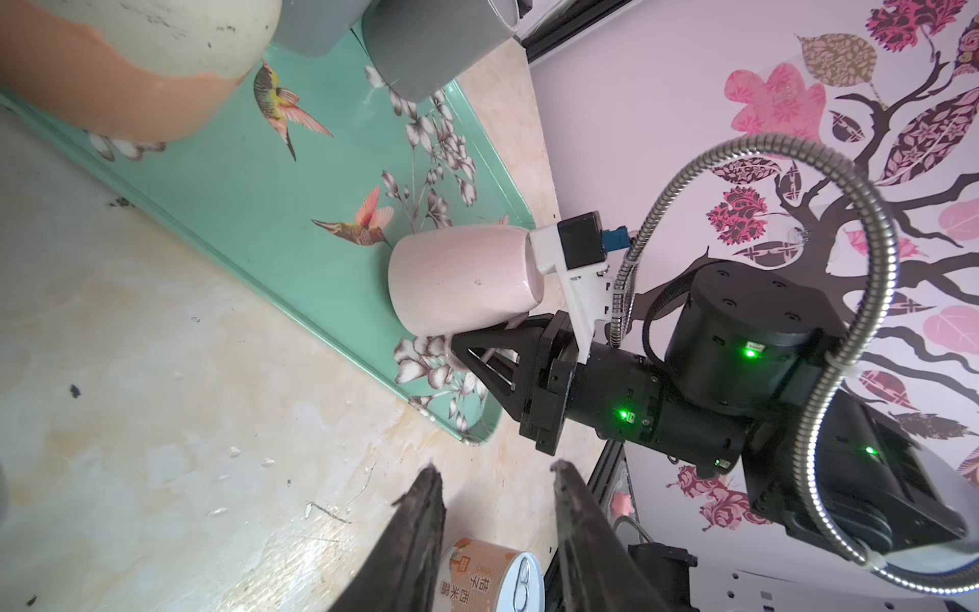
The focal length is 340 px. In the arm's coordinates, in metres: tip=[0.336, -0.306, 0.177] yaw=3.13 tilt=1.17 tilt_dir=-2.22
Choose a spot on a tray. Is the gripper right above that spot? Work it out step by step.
Tray: at (222, 183)
Where the gripper would land: (240, 463)
Offset right in the image ≈ -0.044 m
Offset up in the image ≈ 0.136 m
Image right, in the arm's axes = (cos(yaw), sin(yaw)) = (cos(3.13), sin(3.13)) = (-1.000, 0.012)
Image up, in the arm's axes = (-sin(yaw), cos(yaw)) = (-0.012, -1.000)
Move = offset right × image right + offset up × image up = -0.044 × (-1.000, 0.012) + 0.136 × (-0.012, -1.000) = (0.042, -0.137) m
Goal = tip + move = (0.336, -0.306) + (0.042, -0.137) = (0.378, -0.443) m
Length of the move = √(0.042² + (-0.137)²) = 0.143 m
Lined up (within 0.02 m)? 0.143 ≥ 0.02, so no
